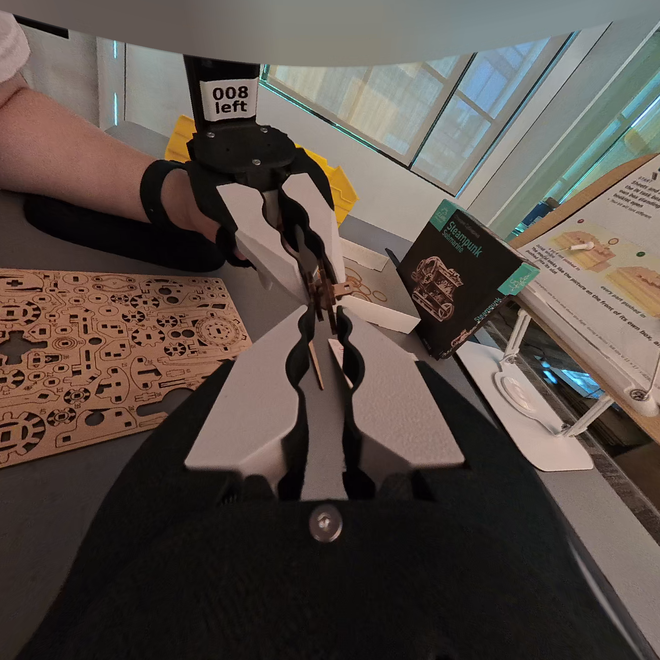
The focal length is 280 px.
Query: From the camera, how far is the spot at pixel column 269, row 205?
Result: 21.7 cm
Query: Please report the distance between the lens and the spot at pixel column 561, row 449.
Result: 39.2 cm
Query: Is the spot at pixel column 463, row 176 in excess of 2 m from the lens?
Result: yes
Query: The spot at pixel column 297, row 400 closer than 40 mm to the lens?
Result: no
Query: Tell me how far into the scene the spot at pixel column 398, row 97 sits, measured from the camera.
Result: 244.8 cm
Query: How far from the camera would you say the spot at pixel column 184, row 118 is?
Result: 36.9 cm
